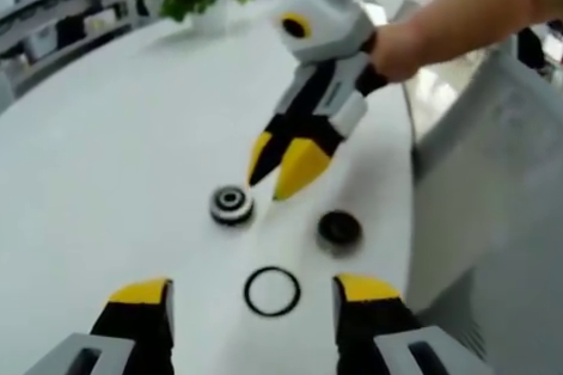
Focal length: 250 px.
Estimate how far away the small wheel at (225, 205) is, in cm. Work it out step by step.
Real size ≈ 4.1 cm
Edge pixels: (209, 205), (252, 205)
Size in the image = 252 − 209 = 43 px
Distance from the camera = focal length × real size ÷ size in the image = 250 × 4.1 ÷ 43 = 23.8 cm
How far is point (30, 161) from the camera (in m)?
0.35
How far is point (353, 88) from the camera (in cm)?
17.1
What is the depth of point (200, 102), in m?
0.43
